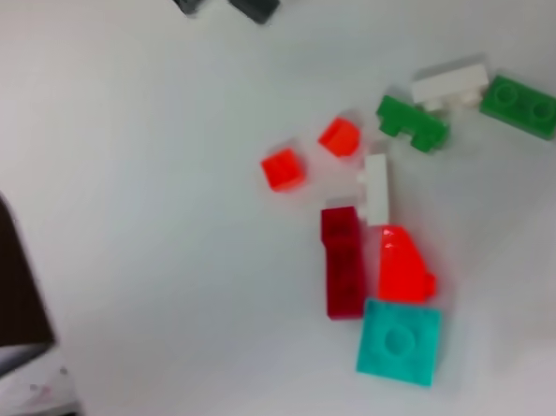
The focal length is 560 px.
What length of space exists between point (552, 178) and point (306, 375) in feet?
0.443

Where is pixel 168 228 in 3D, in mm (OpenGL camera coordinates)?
(-54, -10, -280)

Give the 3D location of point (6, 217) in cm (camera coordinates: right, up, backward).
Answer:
(-14.4, -0.5, -30.6)

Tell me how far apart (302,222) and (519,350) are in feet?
0.347

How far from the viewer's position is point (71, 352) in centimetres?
28.4

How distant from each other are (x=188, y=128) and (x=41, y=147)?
0.274 ft

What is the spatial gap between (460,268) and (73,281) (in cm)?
18.7

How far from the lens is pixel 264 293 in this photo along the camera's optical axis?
26.3 cm

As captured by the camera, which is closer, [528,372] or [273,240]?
[528,372]

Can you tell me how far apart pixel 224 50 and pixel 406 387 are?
0.592 ft

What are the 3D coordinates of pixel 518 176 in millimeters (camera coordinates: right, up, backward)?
(102, 14, -241)

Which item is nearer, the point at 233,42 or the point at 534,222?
the point at 534,222

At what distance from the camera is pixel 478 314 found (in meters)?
0.237

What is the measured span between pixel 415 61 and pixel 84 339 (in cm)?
20.7

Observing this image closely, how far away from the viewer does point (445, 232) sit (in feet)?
0.806

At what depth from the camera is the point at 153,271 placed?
279 millimetres

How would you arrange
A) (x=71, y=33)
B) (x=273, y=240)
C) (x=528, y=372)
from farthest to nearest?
1. (x=71, y=33)
2. (x=273, y=240)
3. (x=528, y=372)

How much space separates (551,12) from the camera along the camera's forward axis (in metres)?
0.245

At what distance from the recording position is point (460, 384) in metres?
0.236

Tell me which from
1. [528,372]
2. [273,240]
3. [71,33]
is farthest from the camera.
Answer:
[71,33]

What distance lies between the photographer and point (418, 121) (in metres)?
0.243

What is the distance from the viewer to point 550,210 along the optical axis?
235 mm
